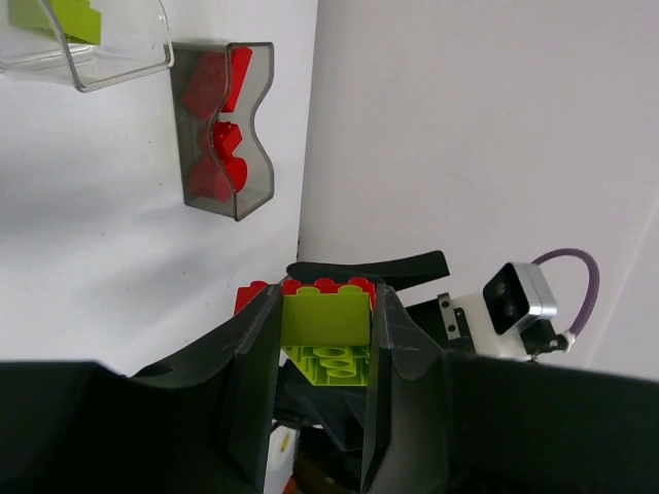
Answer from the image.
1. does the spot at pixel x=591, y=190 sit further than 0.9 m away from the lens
no
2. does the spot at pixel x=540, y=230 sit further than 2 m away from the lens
no
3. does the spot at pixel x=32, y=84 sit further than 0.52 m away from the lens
no
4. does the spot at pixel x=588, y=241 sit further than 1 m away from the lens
no
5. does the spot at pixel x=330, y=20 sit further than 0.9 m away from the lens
no
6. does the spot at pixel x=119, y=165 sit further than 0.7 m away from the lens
no
